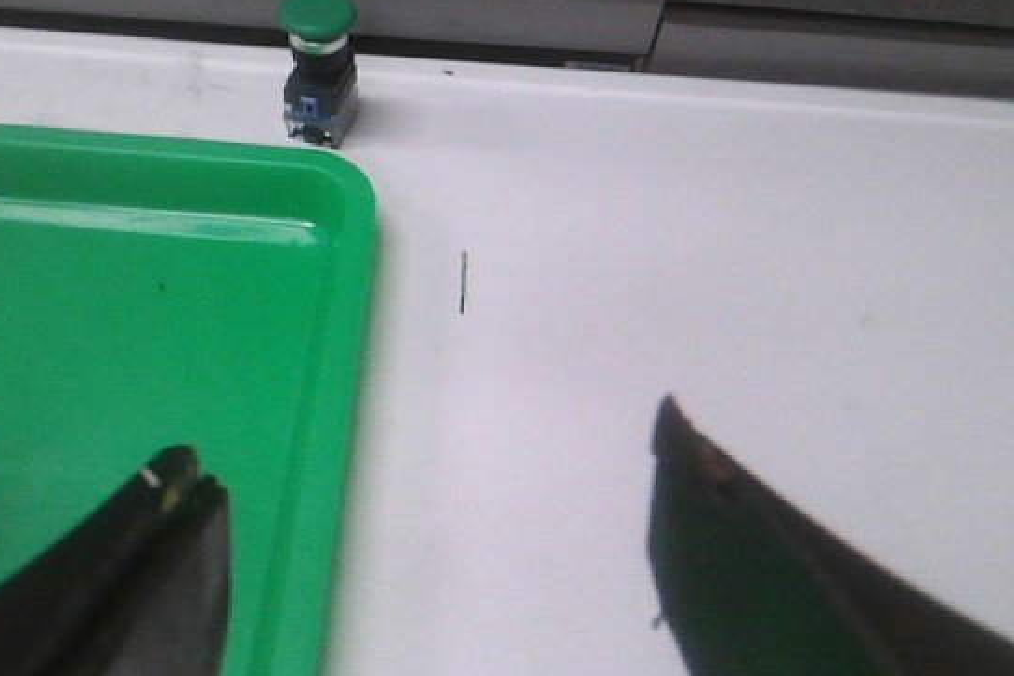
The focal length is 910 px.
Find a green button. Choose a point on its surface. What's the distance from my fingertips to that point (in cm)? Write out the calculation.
Where the fingertips would meet: at (437, 506), depth ≈ 11.7 cm
Green button: at (318, 12), depth ≈ 43.8 cm
Ahead = object depth - fingertip depth = 43.8 - 11.7 = 32.1 cm
Right of the fingertips ≈ -4.9 cm
Down from the fingertips ≈ -14.8 cm
Total distance = sqrt(ahead^2 + right^2 + down^2) = sqrt(32.1^2 + (-4.9)^2 + (-14.8)^2) = 35.7 cm
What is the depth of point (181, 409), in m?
0.376
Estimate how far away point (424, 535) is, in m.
0.348
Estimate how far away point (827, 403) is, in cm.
39.7
